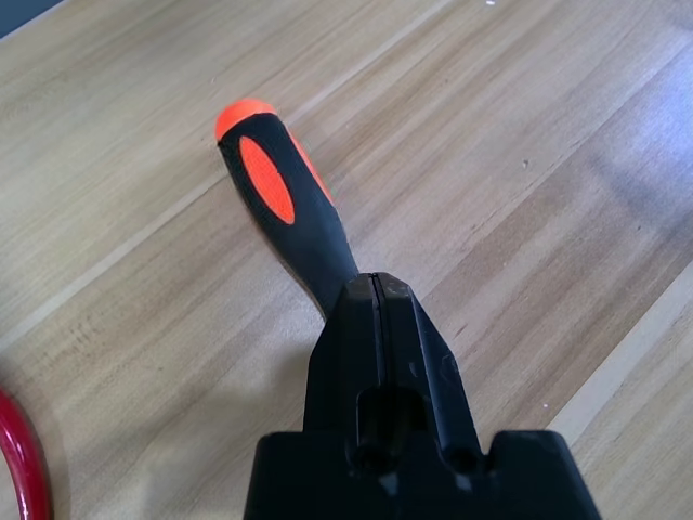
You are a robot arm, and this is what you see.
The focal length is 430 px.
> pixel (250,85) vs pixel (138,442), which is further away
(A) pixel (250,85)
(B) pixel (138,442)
A
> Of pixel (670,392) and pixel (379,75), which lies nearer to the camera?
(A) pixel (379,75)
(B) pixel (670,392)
B
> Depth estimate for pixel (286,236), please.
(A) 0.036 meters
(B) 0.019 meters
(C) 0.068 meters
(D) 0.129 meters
D
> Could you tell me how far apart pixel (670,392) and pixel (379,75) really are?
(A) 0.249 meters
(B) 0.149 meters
B
